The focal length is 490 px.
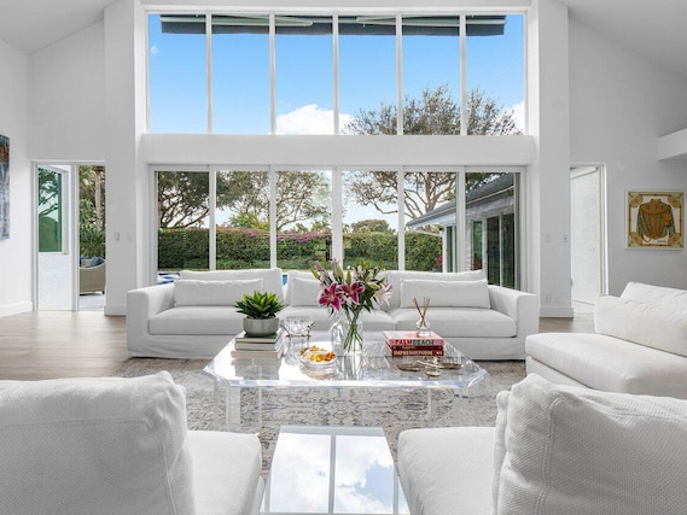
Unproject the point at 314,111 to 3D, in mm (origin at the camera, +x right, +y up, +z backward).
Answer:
(-433, 2173, -7217)

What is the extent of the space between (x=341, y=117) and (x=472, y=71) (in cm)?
207

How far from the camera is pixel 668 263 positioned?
23.5ft

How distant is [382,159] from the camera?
22.8 feet

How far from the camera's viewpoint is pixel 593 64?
23.2 ft

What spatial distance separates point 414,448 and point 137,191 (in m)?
6.25

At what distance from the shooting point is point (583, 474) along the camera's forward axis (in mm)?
622

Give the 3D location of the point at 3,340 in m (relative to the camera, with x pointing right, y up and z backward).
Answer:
(-3.44, -0.84, -4.85)

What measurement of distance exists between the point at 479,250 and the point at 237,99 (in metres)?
4.23

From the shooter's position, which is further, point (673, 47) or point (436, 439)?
point (673, 47)

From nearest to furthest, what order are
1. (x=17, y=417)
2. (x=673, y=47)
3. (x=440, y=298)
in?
(x=17, y=417)
(x=440, y=298)
(x=673, y=47)

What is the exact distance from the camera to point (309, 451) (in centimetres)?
183

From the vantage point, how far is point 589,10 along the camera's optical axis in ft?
21.6

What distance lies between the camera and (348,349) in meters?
2.86

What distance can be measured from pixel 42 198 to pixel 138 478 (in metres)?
7.89

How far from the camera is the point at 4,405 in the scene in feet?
2.15

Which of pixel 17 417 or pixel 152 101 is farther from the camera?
pixel 152 101

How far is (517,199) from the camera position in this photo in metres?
7.13

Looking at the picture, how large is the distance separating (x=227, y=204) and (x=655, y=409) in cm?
686

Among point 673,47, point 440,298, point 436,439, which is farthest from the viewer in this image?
point 673,47

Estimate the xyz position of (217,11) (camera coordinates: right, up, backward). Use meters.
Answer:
(-1.82, 3.57, -7.01)

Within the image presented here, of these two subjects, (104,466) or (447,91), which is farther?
(447,91)

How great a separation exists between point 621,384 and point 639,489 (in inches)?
74.4
